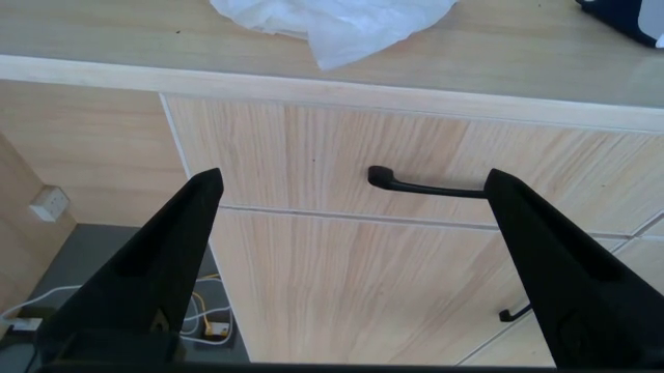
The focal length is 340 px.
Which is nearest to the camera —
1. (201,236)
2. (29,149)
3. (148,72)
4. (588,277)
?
(588,277)

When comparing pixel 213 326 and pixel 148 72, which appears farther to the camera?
pixel 213 326

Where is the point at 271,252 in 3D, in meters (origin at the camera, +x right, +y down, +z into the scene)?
(-0.070, 0.073, 0.403)

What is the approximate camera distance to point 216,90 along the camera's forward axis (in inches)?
9.82

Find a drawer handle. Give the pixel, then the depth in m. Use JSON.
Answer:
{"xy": [425, 188], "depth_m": 0.299}

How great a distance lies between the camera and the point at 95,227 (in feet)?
3.740

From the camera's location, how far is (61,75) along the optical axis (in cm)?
24.8

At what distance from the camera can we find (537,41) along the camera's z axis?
0.290 metres

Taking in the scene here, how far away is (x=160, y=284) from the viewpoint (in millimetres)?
79

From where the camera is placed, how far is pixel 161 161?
91.4cm

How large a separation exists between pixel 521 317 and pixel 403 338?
19.4cm

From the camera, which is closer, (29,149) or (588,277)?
(588,277)

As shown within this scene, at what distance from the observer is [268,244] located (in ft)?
1.281

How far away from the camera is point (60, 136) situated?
857 mm

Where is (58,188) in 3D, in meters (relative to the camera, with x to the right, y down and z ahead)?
(-0.806, -0.006, 1.006)

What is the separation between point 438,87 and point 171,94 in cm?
19.6

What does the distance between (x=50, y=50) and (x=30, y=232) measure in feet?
3.289

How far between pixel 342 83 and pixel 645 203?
33.4 centimetres
